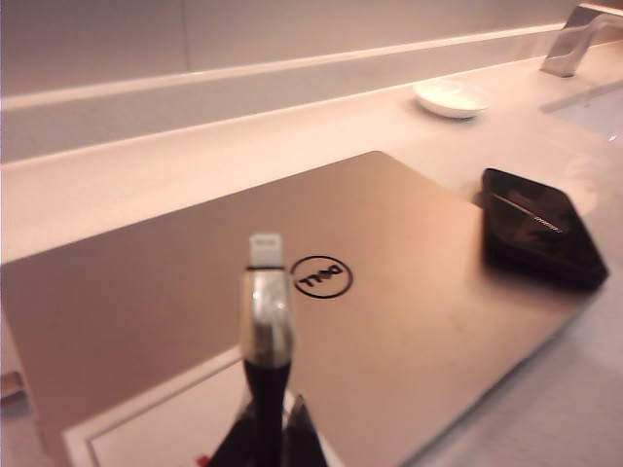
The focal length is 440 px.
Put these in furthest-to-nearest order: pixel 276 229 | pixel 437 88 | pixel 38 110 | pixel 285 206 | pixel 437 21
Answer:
1. pixel 437 21
2. pixel 437 88
3. pixel 38 110
4. pixel 285 206
5. pixel 276 229

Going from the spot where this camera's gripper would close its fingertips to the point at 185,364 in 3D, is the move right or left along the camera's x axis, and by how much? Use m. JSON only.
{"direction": "left", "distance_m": 0.058}

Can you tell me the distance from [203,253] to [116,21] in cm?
24.9

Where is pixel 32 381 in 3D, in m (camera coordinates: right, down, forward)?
(-0.134, 0.069, 0.206)

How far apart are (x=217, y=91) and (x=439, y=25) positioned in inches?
14.93

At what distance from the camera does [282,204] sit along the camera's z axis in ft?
1.118

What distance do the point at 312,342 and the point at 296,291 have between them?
0.039 meters

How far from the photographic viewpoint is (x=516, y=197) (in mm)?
388

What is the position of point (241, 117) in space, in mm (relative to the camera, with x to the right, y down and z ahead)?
(-90, -136, 511)

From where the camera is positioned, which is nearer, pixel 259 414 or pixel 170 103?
pixel 259 414

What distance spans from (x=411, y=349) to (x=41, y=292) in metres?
0.209

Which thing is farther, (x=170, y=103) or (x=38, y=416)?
(x=170, y=103)

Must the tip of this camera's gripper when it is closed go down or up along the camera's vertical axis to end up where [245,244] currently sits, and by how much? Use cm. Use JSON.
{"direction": "up", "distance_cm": 3.1}

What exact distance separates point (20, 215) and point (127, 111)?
146mm

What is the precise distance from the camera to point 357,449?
197 mm

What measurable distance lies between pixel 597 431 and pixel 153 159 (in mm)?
398

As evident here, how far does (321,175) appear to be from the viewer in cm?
38.2

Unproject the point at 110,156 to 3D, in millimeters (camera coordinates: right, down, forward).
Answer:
(-196, -73, 415)

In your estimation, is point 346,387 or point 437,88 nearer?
point 346,387

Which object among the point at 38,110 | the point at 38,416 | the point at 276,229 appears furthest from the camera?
the point at 38,110

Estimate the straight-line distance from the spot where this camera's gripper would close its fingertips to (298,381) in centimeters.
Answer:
13.0

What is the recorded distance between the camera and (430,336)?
0.251m

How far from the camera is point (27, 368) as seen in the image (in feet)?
0.694

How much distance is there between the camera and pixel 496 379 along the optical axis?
0.233 metres

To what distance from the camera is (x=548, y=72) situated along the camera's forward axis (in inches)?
30.59

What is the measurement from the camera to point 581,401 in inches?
9.95

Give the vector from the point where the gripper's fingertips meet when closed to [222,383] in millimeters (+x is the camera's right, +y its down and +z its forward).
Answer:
(-38, 35, 121)
